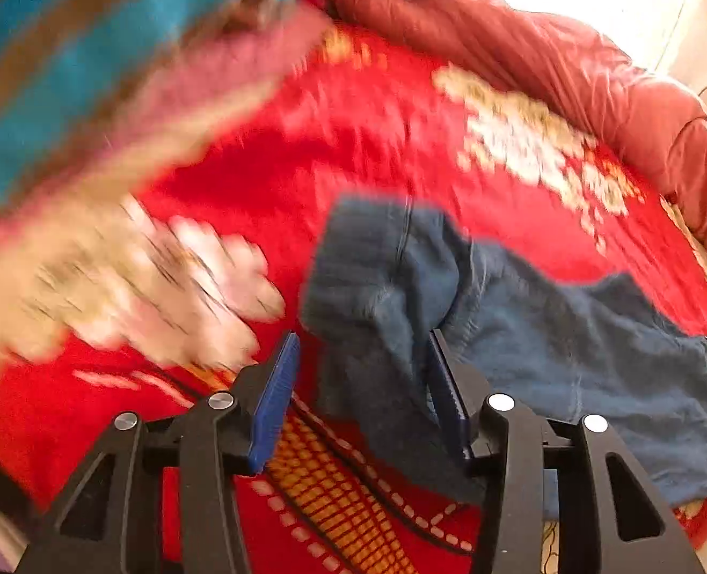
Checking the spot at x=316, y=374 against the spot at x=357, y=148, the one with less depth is the spot at x=316, y=374.
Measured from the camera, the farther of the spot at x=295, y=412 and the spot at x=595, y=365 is the spot at x=595, y=365.
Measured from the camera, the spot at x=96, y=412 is 12 cm away.
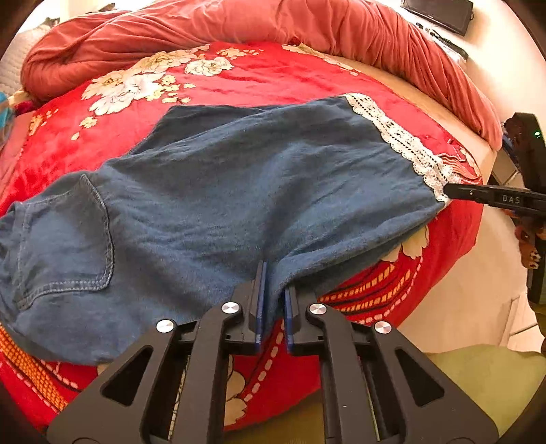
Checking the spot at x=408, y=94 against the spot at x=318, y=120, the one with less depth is the spot at x=318, y=120.
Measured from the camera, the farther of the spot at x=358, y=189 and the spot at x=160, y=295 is the spot at x=358, y=189.
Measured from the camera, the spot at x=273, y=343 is 11 cm away.
